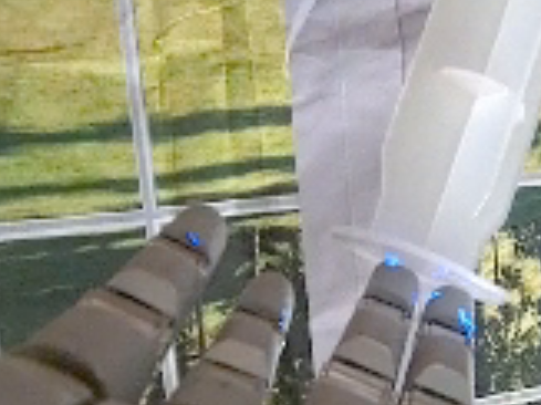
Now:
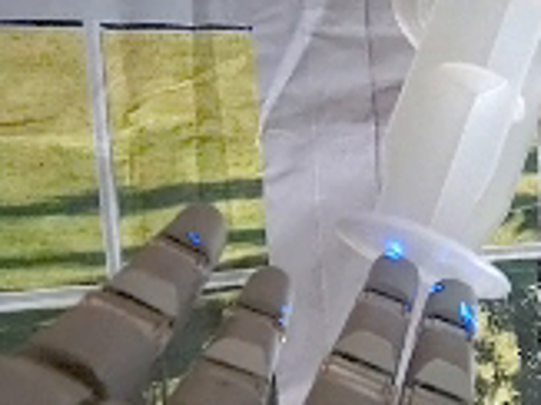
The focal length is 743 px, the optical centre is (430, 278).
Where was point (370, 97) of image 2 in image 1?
[395, 22]
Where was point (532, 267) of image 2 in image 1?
out of view
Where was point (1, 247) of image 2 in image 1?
[38, 173]
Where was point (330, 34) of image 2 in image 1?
out of view
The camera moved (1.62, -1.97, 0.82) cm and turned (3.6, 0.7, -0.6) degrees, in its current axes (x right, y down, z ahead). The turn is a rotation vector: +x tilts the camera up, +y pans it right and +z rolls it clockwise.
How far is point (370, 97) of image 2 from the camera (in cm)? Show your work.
Same point in image 1: (395, 22)
Lens distortion: small, but non-square pixels can throw off triangulation
Estimated depth: about 65.6 cm
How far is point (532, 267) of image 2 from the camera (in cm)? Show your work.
Same point in image 1: out of view, so can't triangulate
Estimated depth: about 71.0 cm
